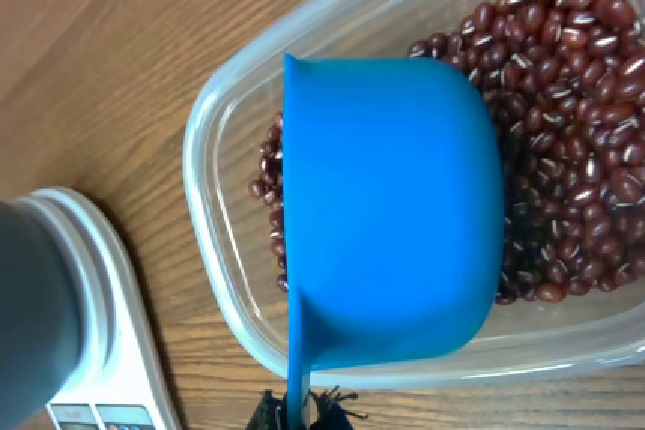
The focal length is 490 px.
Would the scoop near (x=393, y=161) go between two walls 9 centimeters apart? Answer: yes
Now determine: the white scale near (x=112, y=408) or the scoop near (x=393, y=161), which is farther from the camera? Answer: the white scale
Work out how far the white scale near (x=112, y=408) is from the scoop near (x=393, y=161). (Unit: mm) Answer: about 320 millimeters
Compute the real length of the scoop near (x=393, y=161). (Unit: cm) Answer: about 7.3 centimeters
